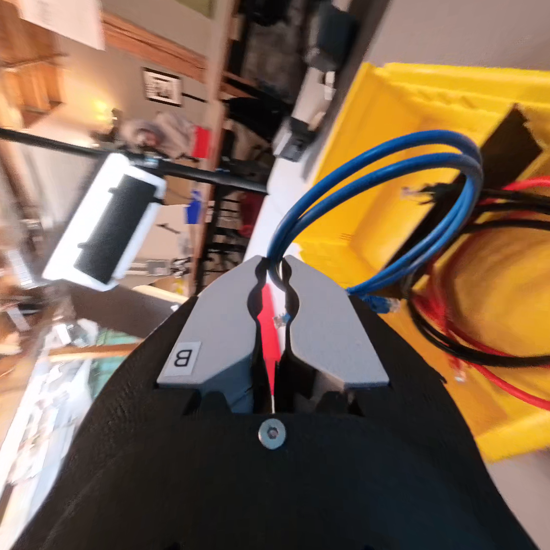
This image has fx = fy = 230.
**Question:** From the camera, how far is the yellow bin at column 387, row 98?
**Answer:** I'd say 9.8 inches.

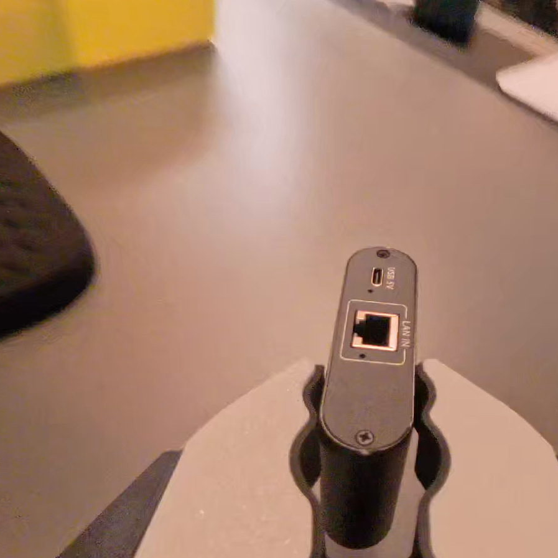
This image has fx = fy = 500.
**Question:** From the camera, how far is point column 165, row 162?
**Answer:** I'd say 15.5 inches.

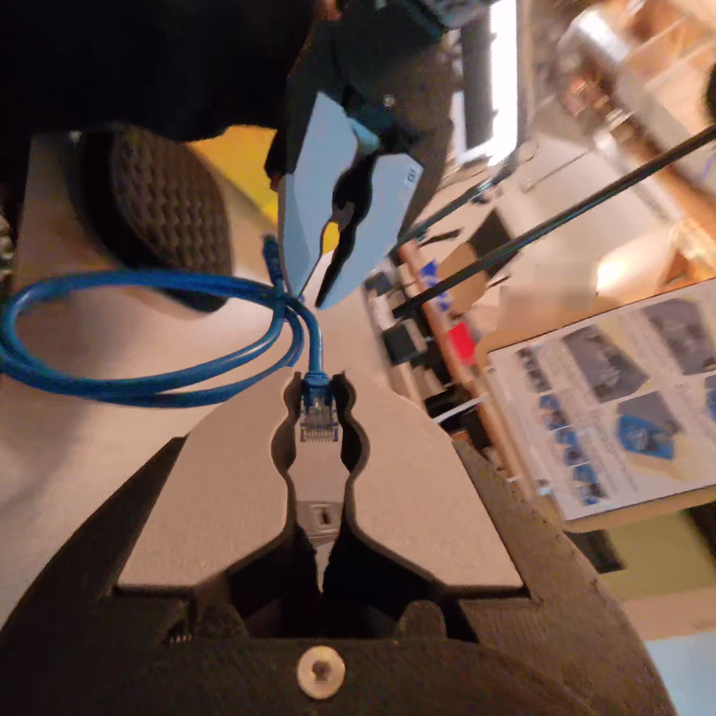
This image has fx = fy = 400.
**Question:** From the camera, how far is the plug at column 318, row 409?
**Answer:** I'd say 4.9 inches.

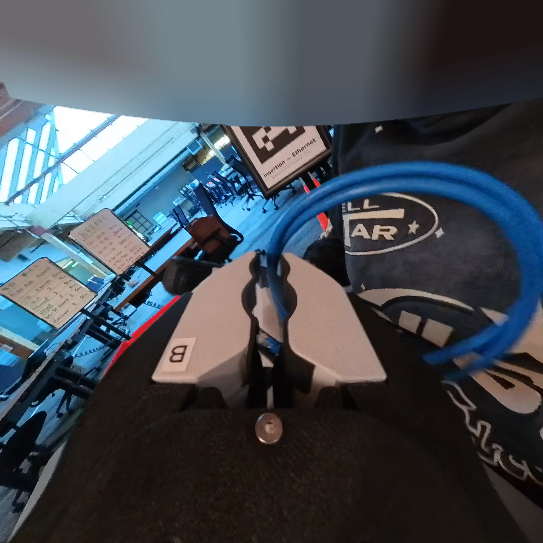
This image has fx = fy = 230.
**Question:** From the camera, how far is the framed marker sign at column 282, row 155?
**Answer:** I'd say 25.9 inches.

